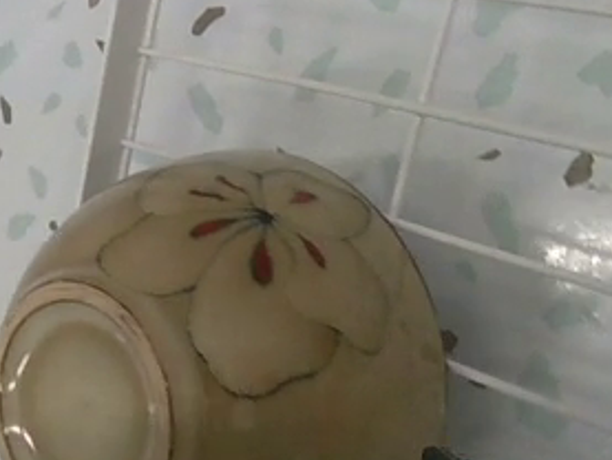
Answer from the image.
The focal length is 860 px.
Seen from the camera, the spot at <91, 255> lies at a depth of 6.8 inches.
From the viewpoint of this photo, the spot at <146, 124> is 11.8 inches away.
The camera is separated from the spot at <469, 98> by 9.5 inches.
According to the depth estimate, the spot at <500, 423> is 9.2 inches from the camera.
